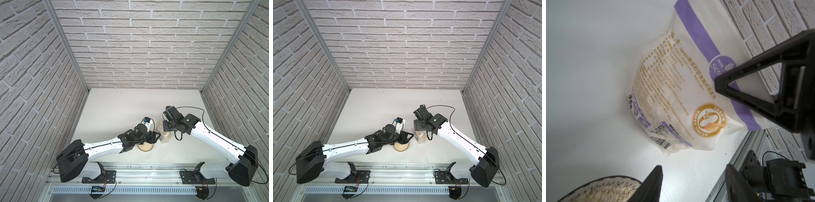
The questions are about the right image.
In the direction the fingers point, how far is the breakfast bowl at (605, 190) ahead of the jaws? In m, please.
0.010 metres.
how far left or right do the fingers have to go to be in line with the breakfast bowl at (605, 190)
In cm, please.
Left 10.1 centimetres.
